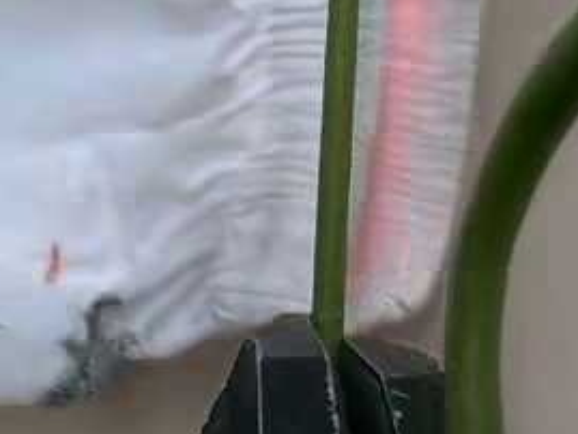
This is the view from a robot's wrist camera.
Of the two, point <293, 377> and point <267, 209>, which one is farther back?
Answer:
point <267, 209>
Depth check: is point <508, 134> in front of point <327, 286> from the camera's point of view?
Answer:
Yes.
Camera-to-point <271, 353> range? I need it in centimeters. Digits only.
Answer:
7.6
